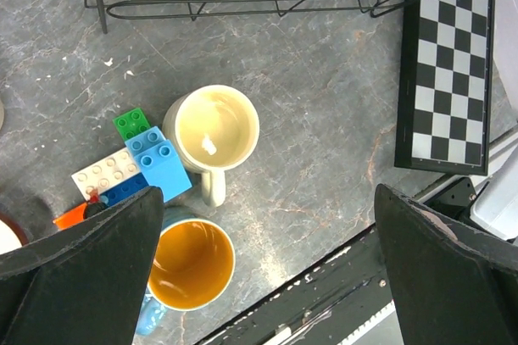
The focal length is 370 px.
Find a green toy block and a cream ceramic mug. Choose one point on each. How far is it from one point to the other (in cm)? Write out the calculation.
Green toy block: pixel (132, 125), depth ~ 39.5 cm
Cream ceramic mug: pixel (209, 127), depth ~ 46.3 cm
Gap in the image plane ~ 7.2 cm
Depth gap = 46.3 - 39.5 = 6.8 cm
Straight-line distance = sqrt(gap in the image plane**2 + depth gap**2) = sqrt(7.2**2 + 6.8**2) = 9.9 cm
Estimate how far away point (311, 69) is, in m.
0.52
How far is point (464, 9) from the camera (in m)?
0.58
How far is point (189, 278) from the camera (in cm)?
38.8
